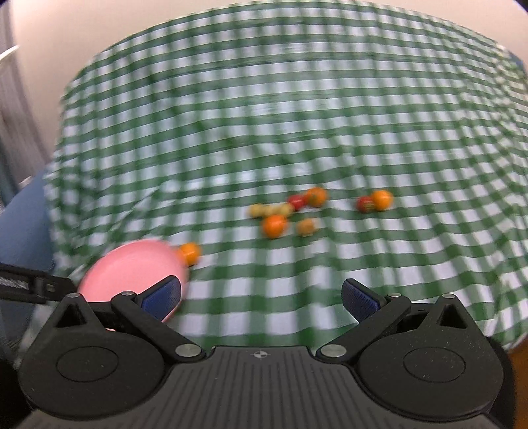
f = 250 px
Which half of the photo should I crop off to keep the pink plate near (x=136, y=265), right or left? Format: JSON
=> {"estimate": "right"}
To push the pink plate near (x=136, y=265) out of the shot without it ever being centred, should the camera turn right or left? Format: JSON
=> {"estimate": "right"}
